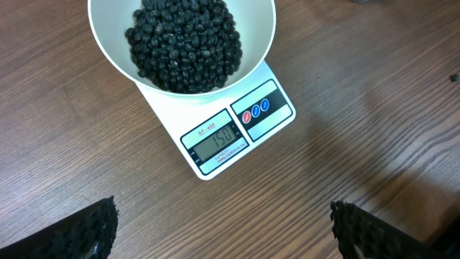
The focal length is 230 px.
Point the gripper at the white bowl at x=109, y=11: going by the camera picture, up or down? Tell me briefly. Looks like up.
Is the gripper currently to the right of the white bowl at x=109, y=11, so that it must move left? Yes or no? yes
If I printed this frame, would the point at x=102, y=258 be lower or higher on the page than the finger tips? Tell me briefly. In the frame, the point at x=102, y=258 appears lower than the finger tips.
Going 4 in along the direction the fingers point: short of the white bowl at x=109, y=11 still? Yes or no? yes
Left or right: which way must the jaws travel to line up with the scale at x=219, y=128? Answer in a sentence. That's left.
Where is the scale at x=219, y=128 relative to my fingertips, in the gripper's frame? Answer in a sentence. Go 0.5 in to the left, 2.0 in down and 7.3 in forward.
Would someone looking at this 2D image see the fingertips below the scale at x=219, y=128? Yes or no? Yes.
